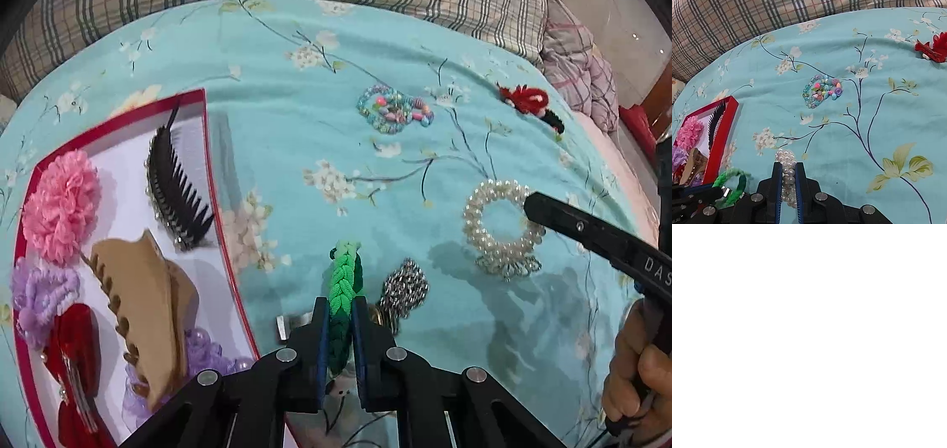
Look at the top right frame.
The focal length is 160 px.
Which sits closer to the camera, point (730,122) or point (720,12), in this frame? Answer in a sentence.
Point (730,122) is closer to the camera.
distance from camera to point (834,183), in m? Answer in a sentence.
It's about 0.158 m away.
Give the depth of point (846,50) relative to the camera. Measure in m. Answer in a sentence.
Point (846,50) sits about 0.277 m away.
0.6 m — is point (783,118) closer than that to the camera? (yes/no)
yes
